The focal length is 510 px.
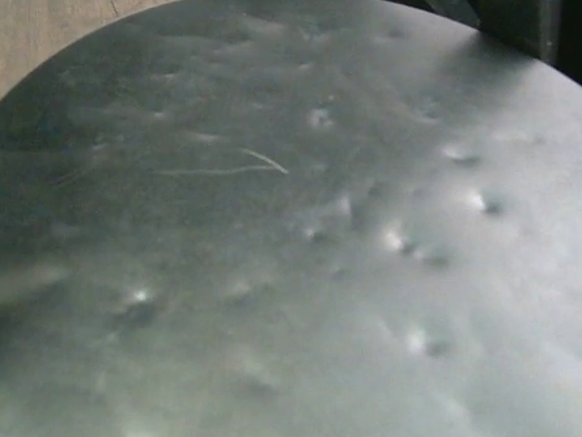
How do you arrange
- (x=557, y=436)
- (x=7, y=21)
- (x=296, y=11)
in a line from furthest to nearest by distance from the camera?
(x=7, y=21) → (x=296, y=11) → (x=557, y=436)

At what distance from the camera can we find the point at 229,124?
0.203ft

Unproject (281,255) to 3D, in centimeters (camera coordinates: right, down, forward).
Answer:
(-0.1, 0.3, 4.7)

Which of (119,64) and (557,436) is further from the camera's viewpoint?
(119,64)

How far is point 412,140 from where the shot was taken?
0.195ft

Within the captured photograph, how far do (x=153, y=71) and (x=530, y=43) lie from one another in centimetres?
5.5

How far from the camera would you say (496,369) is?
0.04m

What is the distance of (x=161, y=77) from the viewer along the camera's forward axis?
67 millimetres

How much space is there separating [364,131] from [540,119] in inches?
0.89

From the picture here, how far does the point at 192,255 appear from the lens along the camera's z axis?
4.9 centimetres

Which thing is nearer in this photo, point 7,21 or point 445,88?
point 445,88

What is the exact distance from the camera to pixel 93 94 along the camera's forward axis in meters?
0.06

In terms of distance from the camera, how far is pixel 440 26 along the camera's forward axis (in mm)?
79

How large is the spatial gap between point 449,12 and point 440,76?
1.02 inches

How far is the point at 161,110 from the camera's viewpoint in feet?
0.21

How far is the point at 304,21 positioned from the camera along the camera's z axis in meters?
0.08

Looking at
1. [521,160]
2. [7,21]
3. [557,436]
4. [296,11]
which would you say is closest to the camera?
[557,436]

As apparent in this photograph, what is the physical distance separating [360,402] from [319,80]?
0.149ft

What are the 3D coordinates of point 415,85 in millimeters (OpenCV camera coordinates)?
(17, -18, 68)

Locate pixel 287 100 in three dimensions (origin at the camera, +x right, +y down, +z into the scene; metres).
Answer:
(0.000, -0.015, 0.066)

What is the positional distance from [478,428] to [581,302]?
0.02 metres

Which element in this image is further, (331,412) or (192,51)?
(192,51)
